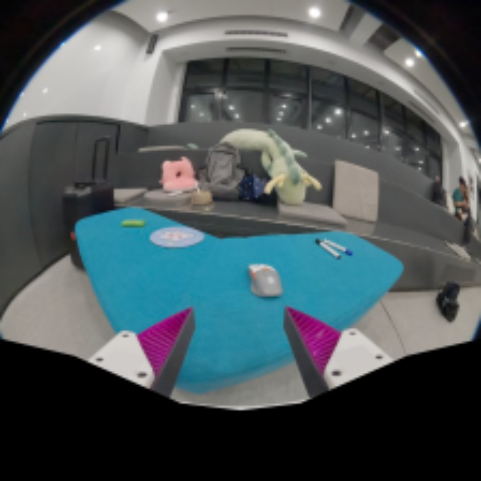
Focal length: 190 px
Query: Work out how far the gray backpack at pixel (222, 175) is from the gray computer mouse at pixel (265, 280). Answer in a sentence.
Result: It's about 110.6 cm.
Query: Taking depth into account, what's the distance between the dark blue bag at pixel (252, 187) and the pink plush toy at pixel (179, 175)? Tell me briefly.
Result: About 64.3 cm apart.
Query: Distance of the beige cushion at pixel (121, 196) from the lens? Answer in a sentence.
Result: It's about 118.6 cm away.
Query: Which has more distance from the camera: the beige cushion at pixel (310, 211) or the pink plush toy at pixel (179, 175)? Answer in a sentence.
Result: The pink plush toy is deeper.
